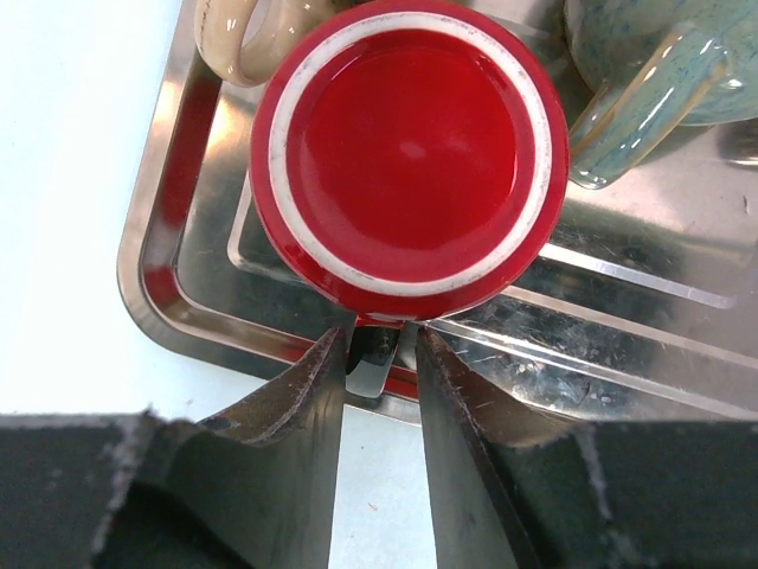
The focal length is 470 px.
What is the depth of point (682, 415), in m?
0.20
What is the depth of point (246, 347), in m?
0.20
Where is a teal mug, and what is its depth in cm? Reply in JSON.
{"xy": [665, 64], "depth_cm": 13.0}
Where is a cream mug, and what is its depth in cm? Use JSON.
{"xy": [245, 64], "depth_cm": 16.1}
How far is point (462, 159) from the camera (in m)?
0.13
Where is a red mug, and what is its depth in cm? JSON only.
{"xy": [409, 141], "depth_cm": 13.0}
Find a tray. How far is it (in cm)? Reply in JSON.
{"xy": [630, 323], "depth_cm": 20.0}
